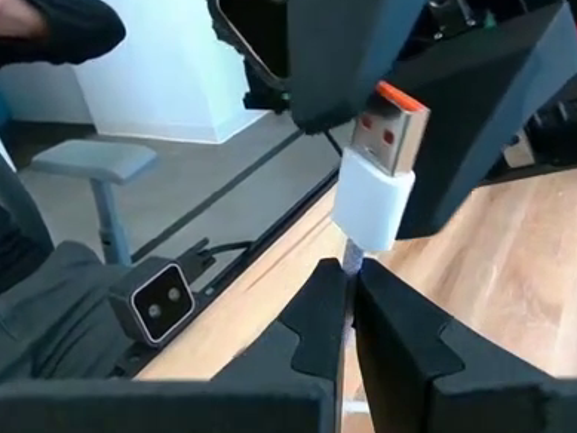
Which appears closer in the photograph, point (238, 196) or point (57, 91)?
point (238, 196)

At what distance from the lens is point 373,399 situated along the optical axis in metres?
0.088

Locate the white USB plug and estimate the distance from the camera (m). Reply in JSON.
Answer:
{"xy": [373, 184], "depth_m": 0.083}

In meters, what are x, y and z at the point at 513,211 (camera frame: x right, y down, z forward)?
(0.188, -0.004, 0.393)

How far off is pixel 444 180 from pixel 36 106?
403.3 cm

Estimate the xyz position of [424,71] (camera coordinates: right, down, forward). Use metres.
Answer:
(0.034, -0.036, 0.117)

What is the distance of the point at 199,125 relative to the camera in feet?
9.397

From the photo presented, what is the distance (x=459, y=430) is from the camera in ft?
0.173

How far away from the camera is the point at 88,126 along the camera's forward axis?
3419 mm

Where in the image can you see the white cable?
[349, 260]

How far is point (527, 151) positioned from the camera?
17.0cm

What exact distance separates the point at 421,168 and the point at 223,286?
0.311m

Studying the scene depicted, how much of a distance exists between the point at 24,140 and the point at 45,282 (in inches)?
130.60

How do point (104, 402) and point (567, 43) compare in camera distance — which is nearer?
point (104, 402)

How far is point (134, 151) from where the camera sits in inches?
28.54

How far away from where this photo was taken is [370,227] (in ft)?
0.285

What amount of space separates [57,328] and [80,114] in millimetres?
3200

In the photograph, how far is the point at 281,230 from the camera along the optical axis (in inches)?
17.64

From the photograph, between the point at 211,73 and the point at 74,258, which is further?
the point at 211,73
